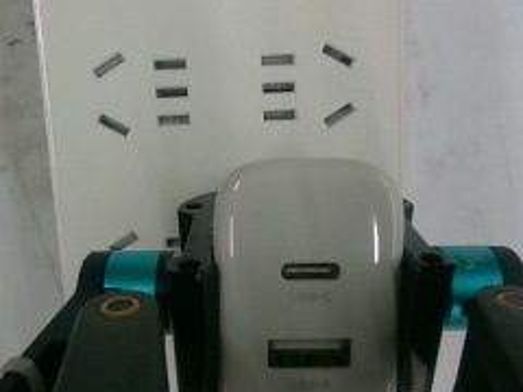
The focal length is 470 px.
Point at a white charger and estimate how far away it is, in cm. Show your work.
Pixel: (308, 212)
Edge pixels: (221, 311), (395, 311)
Apparent size = 395 − 221 = 174 px
True size ≈ 3.4 cm
Depth = focal length × true size / apparent size = 470 × 3.4 / 174 = 9.2 cm
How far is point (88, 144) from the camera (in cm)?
11.0
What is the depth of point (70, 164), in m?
0.111
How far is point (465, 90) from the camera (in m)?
0.139
